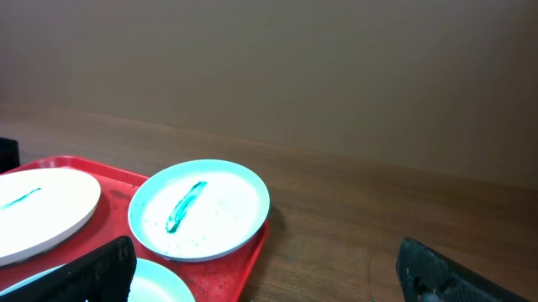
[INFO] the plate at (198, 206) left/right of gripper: left
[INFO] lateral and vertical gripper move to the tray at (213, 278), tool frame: left by 5.7 cm, down by 17.6 cm
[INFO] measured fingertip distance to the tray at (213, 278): 23.0 cm
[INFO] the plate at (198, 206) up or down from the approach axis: down
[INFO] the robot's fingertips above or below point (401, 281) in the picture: above
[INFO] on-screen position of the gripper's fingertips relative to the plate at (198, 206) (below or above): below
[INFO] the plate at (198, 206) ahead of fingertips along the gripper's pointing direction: 24.2 cm
